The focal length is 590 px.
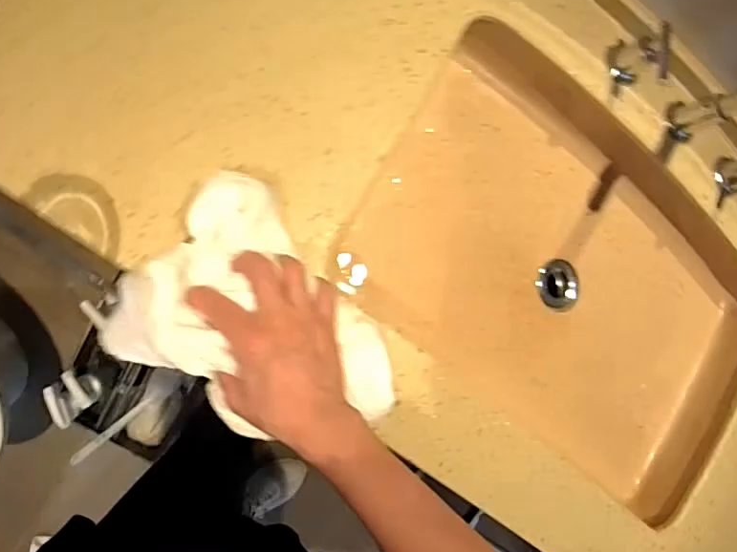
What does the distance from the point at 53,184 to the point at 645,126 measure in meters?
0.668

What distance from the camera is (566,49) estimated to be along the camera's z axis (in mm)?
627

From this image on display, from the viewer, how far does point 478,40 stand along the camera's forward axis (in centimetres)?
68.9

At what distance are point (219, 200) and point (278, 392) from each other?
17.3cm

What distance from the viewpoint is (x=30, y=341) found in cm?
118.3

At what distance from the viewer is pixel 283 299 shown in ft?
1.483

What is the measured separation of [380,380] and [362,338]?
42 mm

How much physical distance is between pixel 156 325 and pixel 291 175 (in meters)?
0.194

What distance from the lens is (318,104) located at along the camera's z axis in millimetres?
554

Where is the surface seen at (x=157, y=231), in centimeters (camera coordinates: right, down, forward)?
(-19.4, -4.2, 51.8)

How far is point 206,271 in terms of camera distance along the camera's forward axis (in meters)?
0.482

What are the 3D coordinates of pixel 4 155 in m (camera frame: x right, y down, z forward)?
(-0.348, -0.129, 0.490)

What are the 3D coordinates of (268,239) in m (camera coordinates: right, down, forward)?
(-0.083, -0.030, 0.489)

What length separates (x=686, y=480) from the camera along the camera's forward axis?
2.296 ft

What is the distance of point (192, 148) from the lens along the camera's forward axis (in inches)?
20.75

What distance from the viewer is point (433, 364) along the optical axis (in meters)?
0.579
